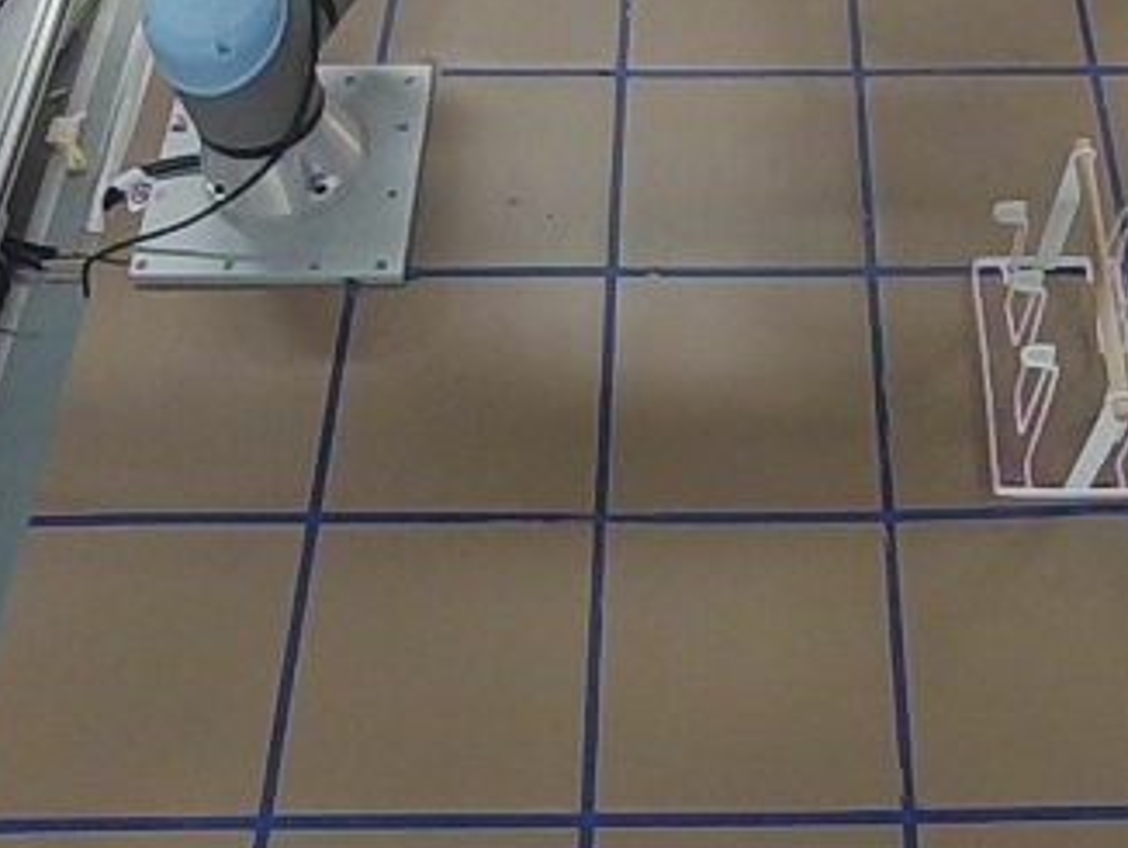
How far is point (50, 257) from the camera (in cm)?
217.2
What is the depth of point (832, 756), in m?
0.966
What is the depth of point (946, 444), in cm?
109.5
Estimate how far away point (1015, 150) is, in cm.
125.2
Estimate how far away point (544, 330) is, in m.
1.150
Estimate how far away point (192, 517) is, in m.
1.061
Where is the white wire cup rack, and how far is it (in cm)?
(1067, 389), 111.5 cm
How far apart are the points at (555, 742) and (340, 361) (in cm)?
39.4
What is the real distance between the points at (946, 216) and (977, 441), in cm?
23.5
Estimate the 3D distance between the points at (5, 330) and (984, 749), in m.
1.790
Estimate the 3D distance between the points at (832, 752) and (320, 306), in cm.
60.1
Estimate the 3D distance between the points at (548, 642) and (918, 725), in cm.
29.6
